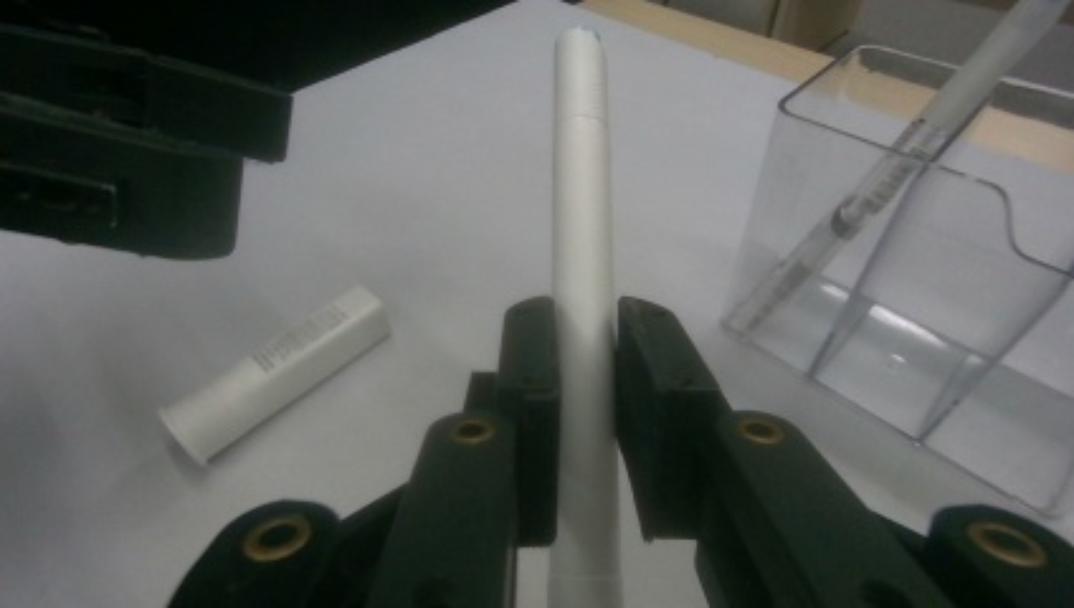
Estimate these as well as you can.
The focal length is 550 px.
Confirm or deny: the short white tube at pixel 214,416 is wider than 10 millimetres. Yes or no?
Yes

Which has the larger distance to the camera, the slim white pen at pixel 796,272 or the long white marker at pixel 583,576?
The slim white pen

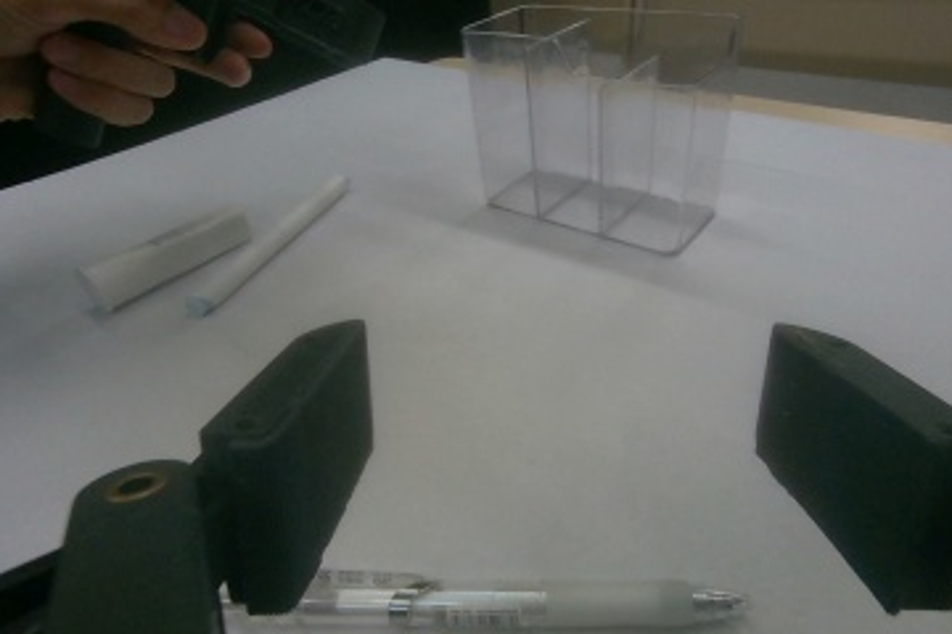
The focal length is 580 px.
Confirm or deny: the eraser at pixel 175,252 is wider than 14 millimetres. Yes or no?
Yes

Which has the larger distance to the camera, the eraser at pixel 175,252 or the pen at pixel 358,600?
The eraser

